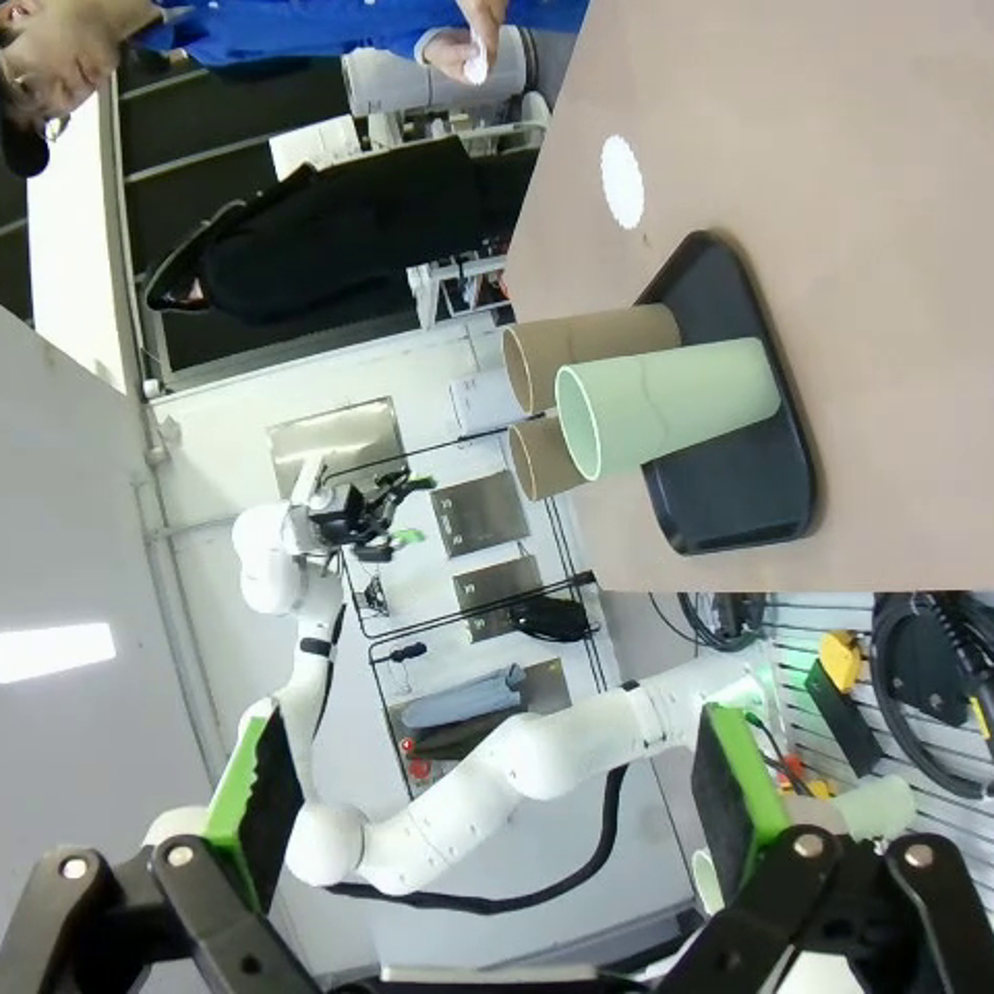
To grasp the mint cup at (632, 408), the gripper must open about 7 centimetres.
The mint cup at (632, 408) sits 51 centimetres from the camera.
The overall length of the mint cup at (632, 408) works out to 17 centimetres.
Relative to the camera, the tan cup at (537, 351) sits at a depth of 65 centimetres.
